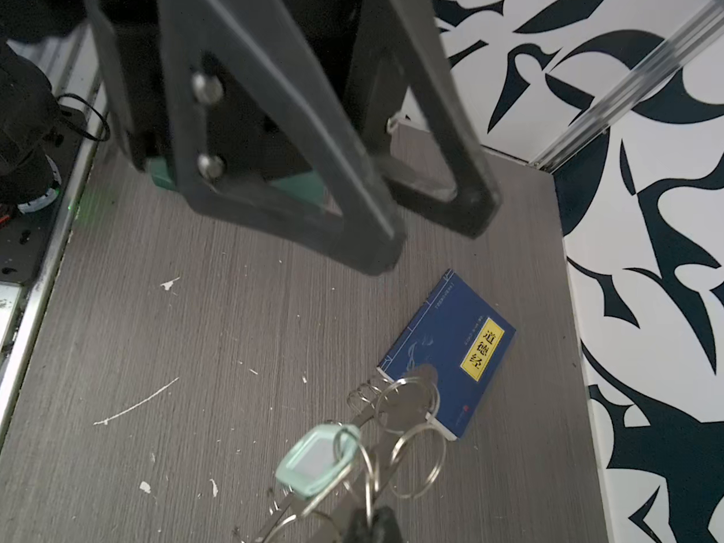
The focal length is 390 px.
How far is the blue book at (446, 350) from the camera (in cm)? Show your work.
Physical size ≈ 13.1 cm
Edges: (409, 324), (488, 381)
Apparent size = √((488 − 409)² + (381 − 324)²) = 97 px
Depth = focal length × physical size ÷ apparent size = 390 × 13.1 ÷ 97 = 52.7 cm
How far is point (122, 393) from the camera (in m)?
0.380
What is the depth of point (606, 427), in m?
0.608
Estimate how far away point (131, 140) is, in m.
0.126
